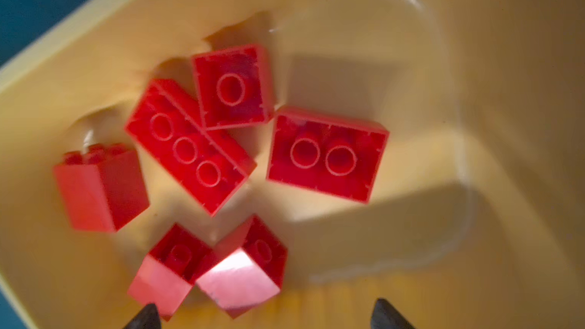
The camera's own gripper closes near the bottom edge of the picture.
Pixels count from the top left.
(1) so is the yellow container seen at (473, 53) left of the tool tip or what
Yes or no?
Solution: No.
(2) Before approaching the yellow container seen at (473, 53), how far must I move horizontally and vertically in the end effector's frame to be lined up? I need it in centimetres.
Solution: It's 9.0 cm right and 8.4 cm up.
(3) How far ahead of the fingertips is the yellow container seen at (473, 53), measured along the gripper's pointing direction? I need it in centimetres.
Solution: 5.6 cm in the pointing direction.
